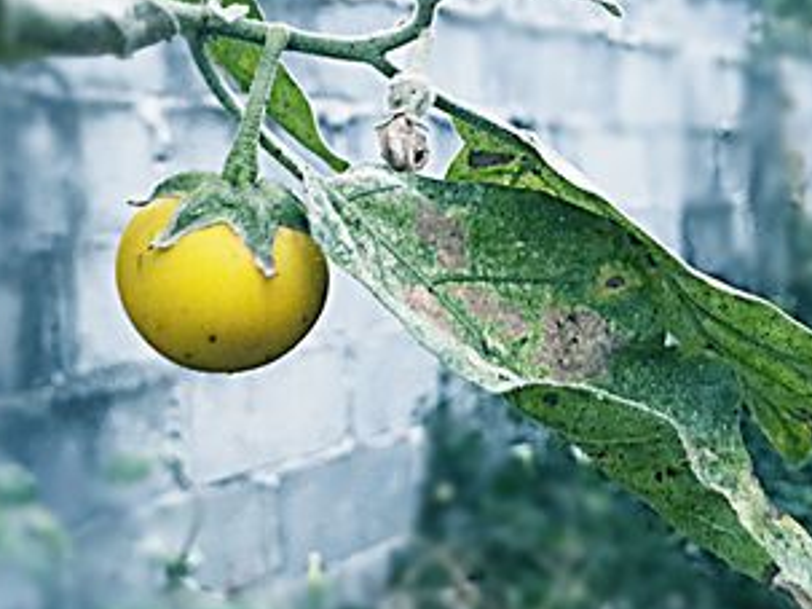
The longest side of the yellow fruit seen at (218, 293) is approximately 3 centimeters.
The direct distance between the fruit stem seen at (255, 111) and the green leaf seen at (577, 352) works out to 6 centimeters.
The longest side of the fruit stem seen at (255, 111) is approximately 2 centimeters.
